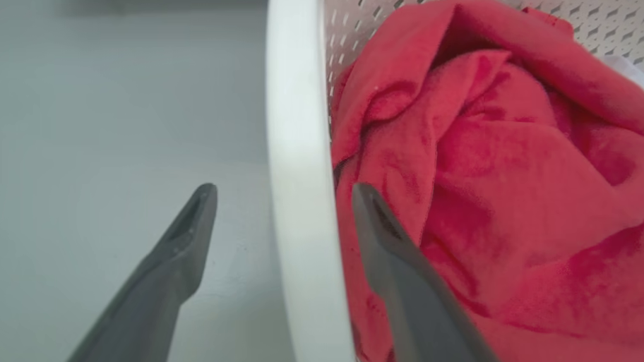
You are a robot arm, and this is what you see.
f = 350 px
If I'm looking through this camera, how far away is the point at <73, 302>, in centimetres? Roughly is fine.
Depth: 20 cm.
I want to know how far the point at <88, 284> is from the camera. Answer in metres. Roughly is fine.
Roughly 0.20 m.
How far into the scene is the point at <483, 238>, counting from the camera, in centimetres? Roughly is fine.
I'd say 12 cm.
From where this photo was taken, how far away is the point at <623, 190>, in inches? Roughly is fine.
That's 5 in.
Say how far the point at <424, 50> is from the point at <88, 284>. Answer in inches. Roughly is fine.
approx 9 in
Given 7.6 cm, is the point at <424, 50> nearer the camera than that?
No
